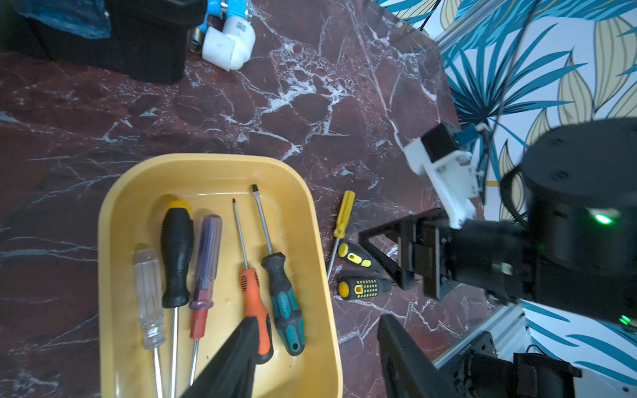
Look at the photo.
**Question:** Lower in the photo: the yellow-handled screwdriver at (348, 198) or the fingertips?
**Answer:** In the photo, the fingertips appear lower than the yellow-handled screwdriver at (348, 198).

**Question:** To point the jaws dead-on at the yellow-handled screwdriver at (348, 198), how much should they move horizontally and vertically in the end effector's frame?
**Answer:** The gripper should go 1.8 inches to the right and 2.4 inches down.

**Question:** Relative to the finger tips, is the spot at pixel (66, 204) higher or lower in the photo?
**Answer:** In the photo, the spot at pixel (66, 204) appears higher than the finger tips.

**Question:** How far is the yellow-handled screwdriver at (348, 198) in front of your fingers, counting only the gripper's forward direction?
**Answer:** 9.1 inches more.

